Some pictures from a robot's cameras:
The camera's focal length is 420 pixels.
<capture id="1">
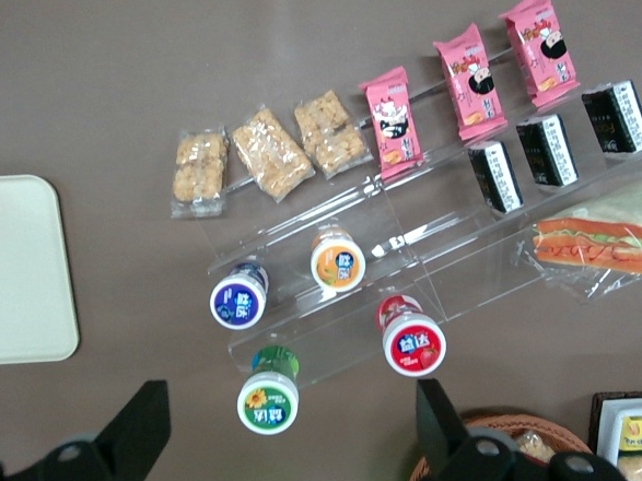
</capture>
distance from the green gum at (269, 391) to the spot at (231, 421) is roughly 30.5 centimetres
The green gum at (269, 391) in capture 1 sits 37.8 centimetres from the camera.
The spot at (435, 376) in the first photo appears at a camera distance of 62.7 centimetres.
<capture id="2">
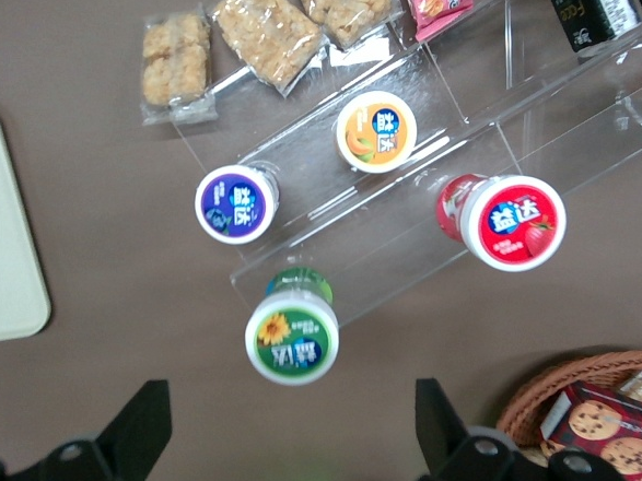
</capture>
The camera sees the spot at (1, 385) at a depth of 50.3 centimetres.
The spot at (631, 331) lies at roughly 48.8 centimetres from the camera.
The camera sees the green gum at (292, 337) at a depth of 24.4 centimetres.
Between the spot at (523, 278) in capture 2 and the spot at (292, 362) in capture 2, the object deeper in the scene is the spot at (523, 278) in capture 2.
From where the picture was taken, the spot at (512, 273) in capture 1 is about 59.6 centimetres away.
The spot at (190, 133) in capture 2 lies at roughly 44.9 centimetres from the camera.
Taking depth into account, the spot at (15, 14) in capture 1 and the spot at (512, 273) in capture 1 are 74.8 centimetres apart.
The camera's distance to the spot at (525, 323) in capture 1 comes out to 61.5 centimetres.
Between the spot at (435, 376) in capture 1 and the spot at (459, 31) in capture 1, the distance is 48.5 centimetres.
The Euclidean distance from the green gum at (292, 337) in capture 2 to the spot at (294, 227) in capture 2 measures 21.7 centimetres.
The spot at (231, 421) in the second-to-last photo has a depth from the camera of 63.5 centimetres.
